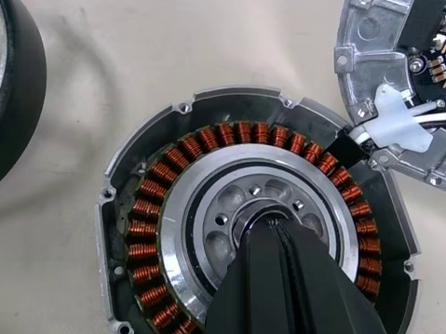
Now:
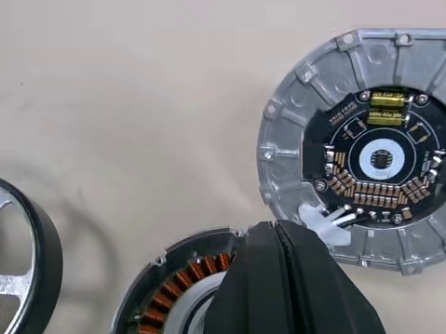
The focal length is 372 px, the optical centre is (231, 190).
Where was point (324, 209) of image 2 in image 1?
[409, 98]
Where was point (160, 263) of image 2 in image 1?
[184, 111]
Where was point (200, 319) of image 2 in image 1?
[219, 191]
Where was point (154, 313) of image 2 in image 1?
[163, 171]
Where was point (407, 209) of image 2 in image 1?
out of view
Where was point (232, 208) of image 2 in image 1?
[279, 79]
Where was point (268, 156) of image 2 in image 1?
[363, 1]
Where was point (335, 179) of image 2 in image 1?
[441, 59]
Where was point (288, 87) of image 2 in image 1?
out of view
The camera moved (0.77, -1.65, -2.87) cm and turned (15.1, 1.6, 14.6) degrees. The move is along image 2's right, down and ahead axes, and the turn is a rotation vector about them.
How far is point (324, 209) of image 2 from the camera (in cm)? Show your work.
In image 1: (409, 98)
Lens distortion: small
Corrected for the turn = (409, 98) rotated by (-15.1, -1.6, -14.6) degrees = (374, 159)
Disparity in x = 374 − 324 = 50 px
Pixels from centre = 374 − 231 = 143 px
Depth = (focal length × move right − pixels from centre × move ahead) ÷ disparity = (372 × 0.77 − 143 × (-2.87)) ÷ 50 = (286.44 − (-410.41)) ÷ 50 = 696.85 ÷ 50 = 13.9 cm
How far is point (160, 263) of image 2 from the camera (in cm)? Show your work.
In image 1: (184, 111)
Lens distortion: small
Corrected for the turn = (184, 111) rotated by (-15.1, -1.6, -14.6) degrees = (168, 225)
Disparity in y = 225 − 263 = -38 px
Pixels from centre = 225 − 190 = 35 px
Depth = (focal length × move down − pixels from centre × move ahead) ÷ disparity = (372 × (-1.65) − 35 × (-2.87)) ÷ (-38) = (-613.8 − (-100.45)) ÷ (-38) = -513.35 ÷ (-38) = 13.5 cm
